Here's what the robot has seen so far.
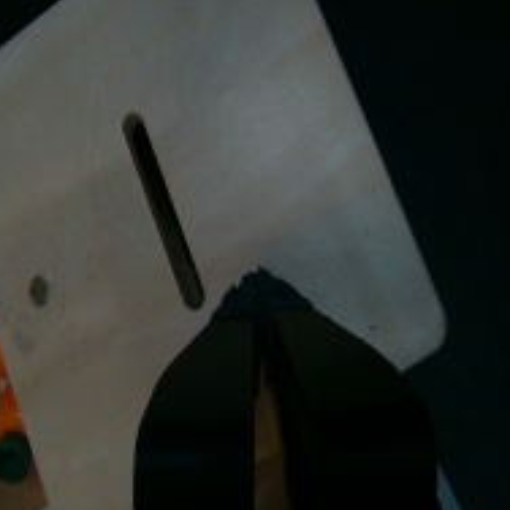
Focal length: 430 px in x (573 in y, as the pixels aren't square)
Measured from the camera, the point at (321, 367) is 0.090 m away.
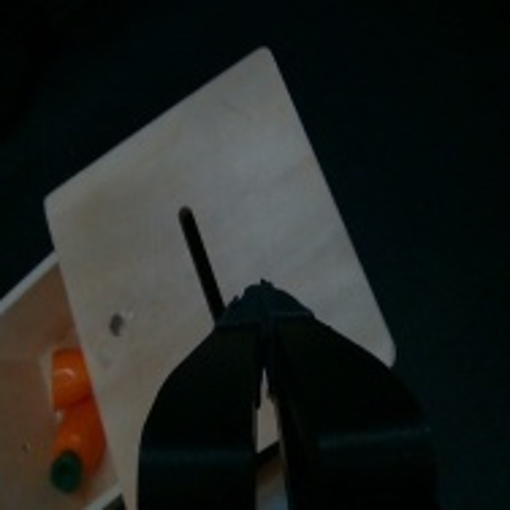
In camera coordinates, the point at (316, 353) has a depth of 0.096 m.
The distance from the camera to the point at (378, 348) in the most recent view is 0.162 m.
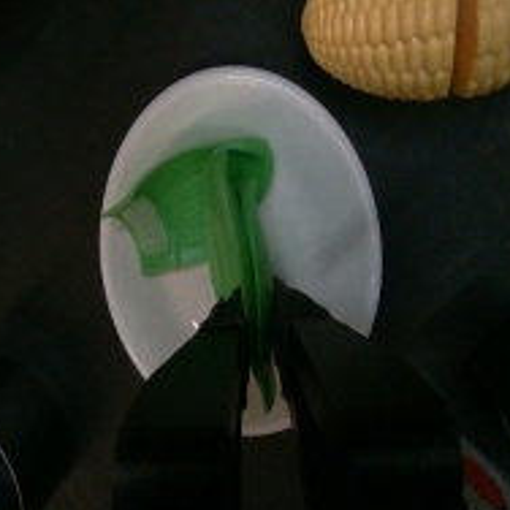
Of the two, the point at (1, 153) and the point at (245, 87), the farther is the point at (1, 153).
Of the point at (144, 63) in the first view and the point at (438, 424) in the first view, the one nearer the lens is the point at (144, 63) in the first view.
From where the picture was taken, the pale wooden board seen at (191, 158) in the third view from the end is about 0.119 m away.
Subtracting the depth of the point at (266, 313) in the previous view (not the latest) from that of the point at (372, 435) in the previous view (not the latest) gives -0.047 m.
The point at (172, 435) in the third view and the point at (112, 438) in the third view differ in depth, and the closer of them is the point at (172, 435) in the third view.
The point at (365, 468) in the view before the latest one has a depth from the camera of 0.071 m.
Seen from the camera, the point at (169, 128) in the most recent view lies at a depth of 0.160 m.
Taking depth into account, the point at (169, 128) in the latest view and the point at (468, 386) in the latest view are 0.136 m apart.
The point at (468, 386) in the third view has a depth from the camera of 0.167 m.
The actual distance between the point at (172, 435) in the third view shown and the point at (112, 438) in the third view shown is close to 0.154 m.
